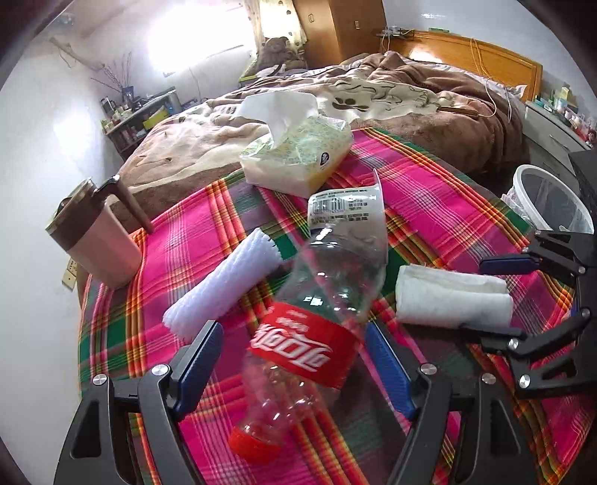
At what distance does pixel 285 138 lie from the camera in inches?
9.12

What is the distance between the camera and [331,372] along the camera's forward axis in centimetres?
10.0

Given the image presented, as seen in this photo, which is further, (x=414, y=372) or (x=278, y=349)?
(x=278, y=349)

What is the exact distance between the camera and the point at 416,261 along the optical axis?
177 millimetres

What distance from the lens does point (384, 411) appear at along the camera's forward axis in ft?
0.39

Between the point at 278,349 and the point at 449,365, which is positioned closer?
the point at 278,349

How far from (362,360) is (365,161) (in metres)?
0.25

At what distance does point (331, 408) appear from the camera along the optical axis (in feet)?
0.42

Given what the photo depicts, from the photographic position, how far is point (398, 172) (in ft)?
0.83

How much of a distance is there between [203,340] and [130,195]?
219 millimetres

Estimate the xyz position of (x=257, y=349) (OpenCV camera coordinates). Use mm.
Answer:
(-19, 43, 107)

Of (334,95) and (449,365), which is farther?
(334,95)

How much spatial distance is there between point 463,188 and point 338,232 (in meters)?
0.20

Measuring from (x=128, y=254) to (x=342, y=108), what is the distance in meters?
0.67

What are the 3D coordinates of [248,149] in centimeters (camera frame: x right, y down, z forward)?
(-5.9, -13.6, 25.2)

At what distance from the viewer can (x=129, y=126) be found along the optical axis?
1446 millimetres

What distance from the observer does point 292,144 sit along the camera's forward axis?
0.23 meters
